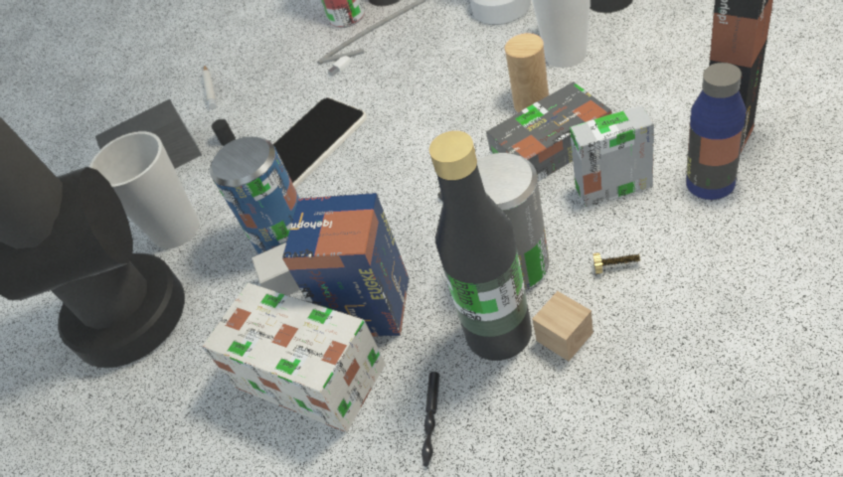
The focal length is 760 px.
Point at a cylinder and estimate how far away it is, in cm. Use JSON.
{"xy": [526, 70], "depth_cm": 79.9}
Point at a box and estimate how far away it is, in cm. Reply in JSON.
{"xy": [296, 355], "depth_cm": 61.9}
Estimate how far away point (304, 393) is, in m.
0.61
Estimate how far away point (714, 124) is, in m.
0.65
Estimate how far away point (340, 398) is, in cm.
62.3
